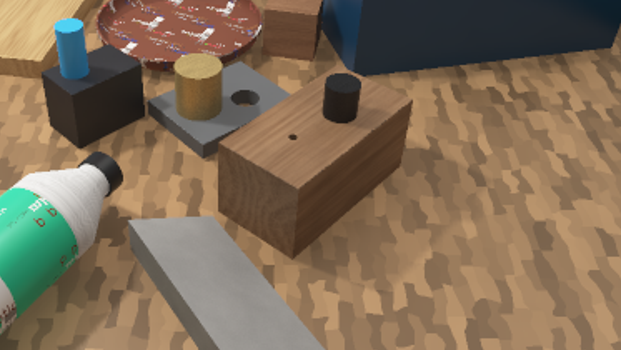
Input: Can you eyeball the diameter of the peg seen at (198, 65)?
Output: About 0.038 m
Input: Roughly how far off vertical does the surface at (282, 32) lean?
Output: About 0°
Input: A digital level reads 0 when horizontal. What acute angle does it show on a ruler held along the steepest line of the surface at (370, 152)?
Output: About 90°
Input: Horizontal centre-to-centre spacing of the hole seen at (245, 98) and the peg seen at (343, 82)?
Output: About 0.109 m
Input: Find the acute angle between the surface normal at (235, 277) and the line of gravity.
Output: About 23°
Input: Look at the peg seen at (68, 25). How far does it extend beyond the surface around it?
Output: About 0.041 m
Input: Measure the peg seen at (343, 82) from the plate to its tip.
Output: About 0.026 m
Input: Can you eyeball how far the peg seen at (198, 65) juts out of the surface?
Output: About 0.040 m
